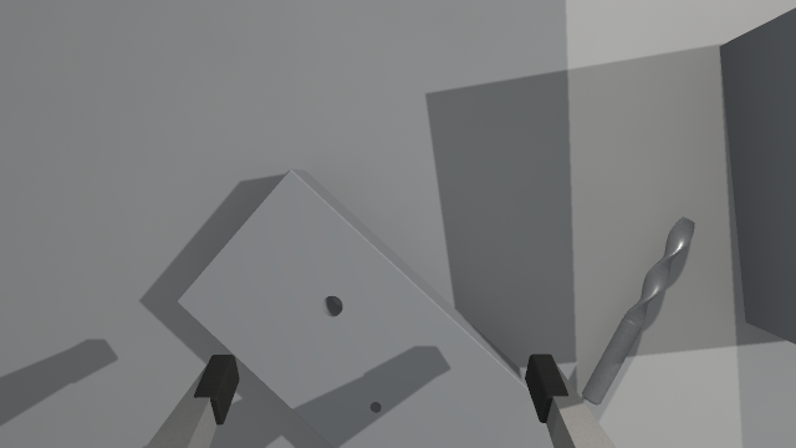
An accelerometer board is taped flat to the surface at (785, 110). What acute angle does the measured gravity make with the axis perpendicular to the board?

~90 deg.

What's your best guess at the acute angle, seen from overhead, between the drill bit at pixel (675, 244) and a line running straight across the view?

~65 deg.

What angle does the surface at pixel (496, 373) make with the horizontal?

~0 deg.

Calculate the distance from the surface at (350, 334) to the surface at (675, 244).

~13 cm.

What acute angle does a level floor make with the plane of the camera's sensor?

~7 deg.

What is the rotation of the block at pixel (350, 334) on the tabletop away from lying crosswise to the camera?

~42 deg.

